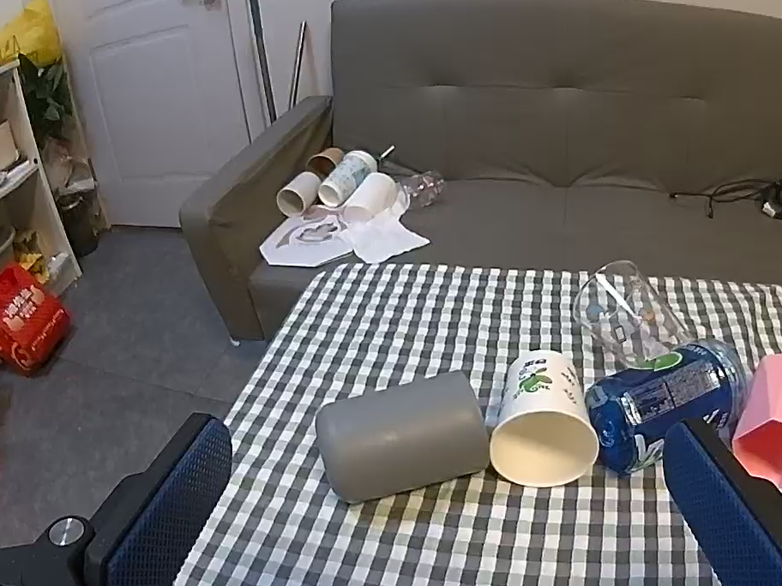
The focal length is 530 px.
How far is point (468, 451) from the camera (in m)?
0.317
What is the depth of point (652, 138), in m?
1.127
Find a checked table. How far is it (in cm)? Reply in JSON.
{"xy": [466, 559], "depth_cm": 29.3}
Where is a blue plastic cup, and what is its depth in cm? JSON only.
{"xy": [667, 400], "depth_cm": 31.5}
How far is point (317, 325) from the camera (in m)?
0.495
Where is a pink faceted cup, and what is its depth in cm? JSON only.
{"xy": [777, 419], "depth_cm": 28.7}
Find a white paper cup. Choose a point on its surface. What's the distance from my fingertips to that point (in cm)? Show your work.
Where the fingertips would meet: pixel (444, 408), depth ≈ 13.1 cm
White paper cup: pixel (543, 423), depth ≈ 31.8 cm
Forward = object depth - fingertip depth = 31.8 - 13.1 = 18.7 cm
Right of the fingertips ≈ 6.1 cm
Down from the fingertips ≈ 6.1 cm
Total distance = √(forward² + right² + down²) = √(18.7² + 6.1² + 6.1²) = 20.6 cm
